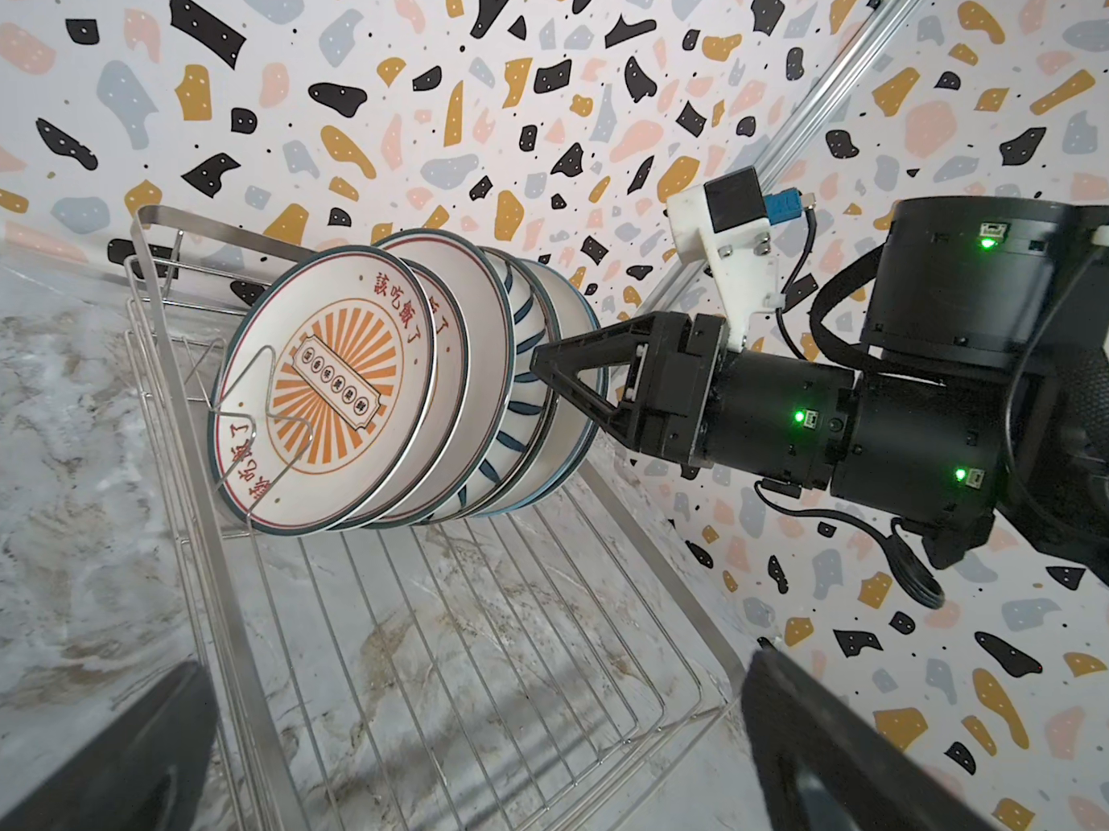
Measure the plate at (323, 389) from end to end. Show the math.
Physical size ≈ 17.9 cm
Edge pixels: (278, 533), (367, 248)
Size in the image = sqrt((367 - 278)^2 + (533 - 248)^2) = 299 px
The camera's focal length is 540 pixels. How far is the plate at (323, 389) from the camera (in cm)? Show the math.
Distance from the camera = focal length * physical size / size in the image = 540 * 17.9 / 299 = 32.3 cm
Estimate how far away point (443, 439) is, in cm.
31.6
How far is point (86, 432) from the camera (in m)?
0.338
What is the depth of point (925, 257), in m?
0.214
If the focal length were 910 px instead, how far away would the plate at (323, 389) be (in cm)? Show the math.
Distance from the camera = focal length * physical size / size in the image = 910 * 17.9 / 299 = 54.5 cm
